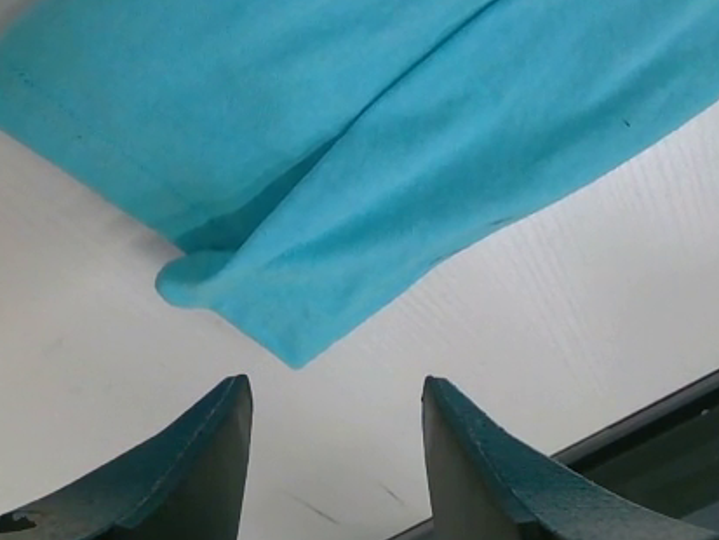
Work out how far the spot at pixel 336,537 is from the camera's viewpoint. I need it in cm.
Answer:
Its depth is about 42.2 cm.
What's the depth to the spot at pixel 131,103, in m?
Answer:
That's 0.218 m.
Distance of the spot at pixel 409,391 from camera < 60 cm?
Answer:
Yes
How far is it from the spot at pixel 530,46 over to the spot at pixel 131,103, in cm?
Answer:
It comes to 13.2 cm.
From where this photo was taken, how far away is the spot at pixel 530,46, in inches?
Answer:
I'd say 9.3 in.
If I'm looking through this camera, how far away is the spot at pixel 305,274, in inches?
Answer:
The depth is 10.2 in.
